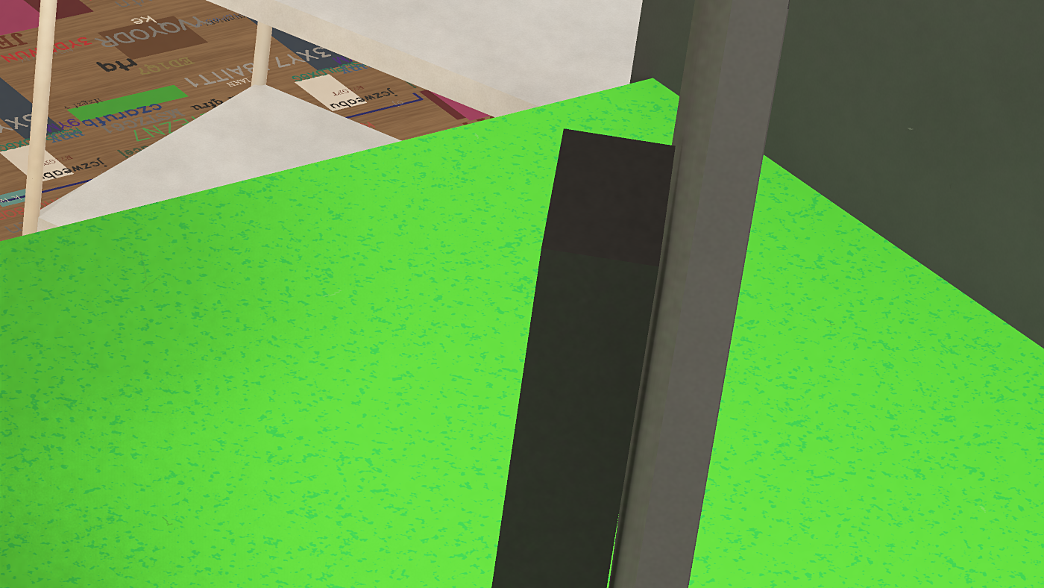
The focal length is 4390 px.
- Calculate the distance from pixel (1016,7) to pixel (673,286). (Unit: cm) Number only.
= 69
- Tell me the distance between the camera and pixel (1016,7). (Unit: cm) Number only.
= 145
- Work out how far pixel (271,571) is from the camera's viewpoint. (Unit: cm) Number only.
= 131
- Which would the camera see as farther away: pixel (673,286) or pixel (588,71)?
= pixel (588,71)
- Is pixel (775,130) farther from the camera than pixel (665,288), or is it the other way around?
= pixel (775,130)
- Tell me the distance between the camera and pixel (715,251). (Unit: cm) Number only.
= 65
